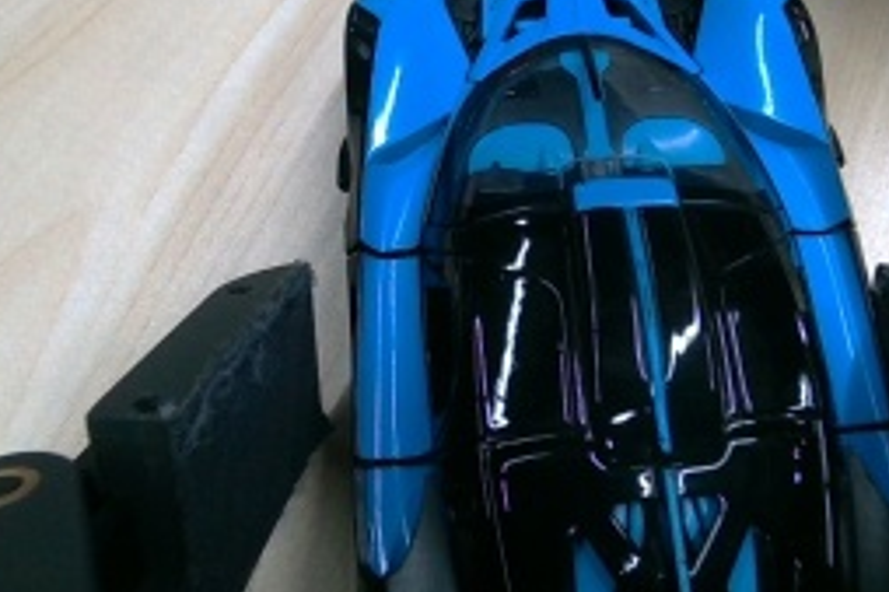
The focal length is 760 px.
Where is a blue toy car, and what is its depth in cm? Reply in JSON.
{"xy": [621, 415], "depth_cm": 6.7}
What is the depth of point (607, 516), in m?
0.064
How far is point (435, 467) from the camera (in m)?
0.072
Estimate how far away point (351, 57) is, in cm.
9.3
